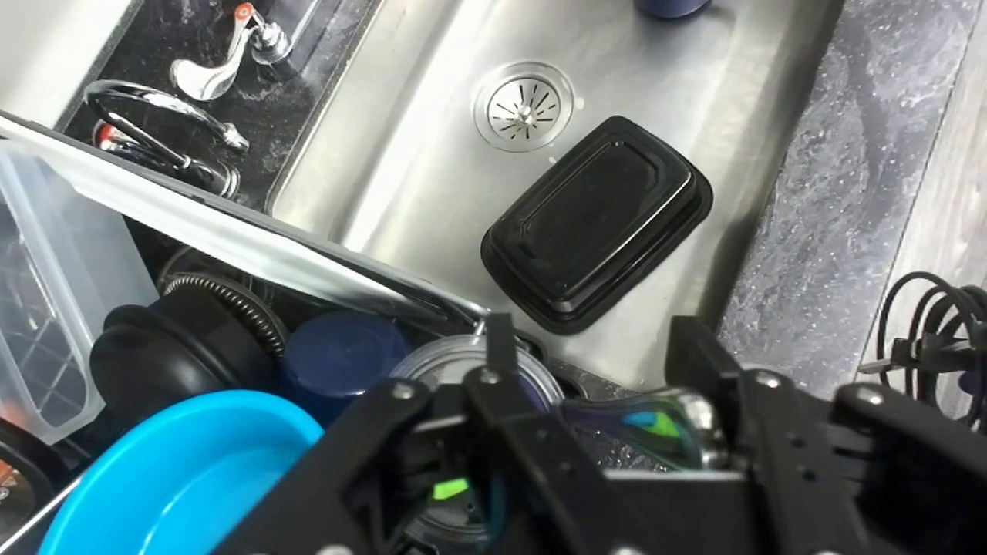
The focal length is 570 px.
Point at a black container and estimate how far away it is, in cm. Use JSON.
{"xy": [601, 224], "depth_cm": 56.6}
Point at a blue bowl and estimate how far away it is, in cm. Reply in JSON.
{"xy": [201, 471], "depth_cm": 24.6}
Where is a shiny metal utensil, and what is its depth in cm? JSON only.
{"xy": [694, 419], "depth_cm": 14.0}
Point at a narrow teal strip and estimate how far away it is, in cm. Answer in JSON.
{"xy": [497, 496], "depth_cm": 10.6}
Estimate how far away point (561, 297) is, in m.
0.544
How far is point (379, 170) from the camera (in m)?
0.653
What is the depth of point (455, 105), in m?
0.690
